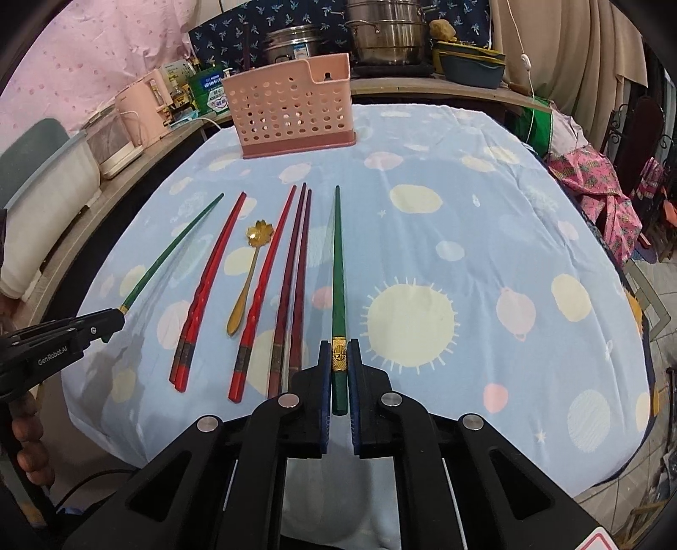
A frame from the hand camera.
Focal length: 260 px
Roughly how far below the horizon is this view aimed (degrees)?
Approximately 51 deg.
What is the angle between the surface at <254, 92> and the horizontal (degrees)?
Approximately 89 deg.
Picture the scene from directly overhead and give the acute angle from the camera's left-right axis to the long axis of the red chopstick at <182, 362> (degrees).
Approximately 82 deg.
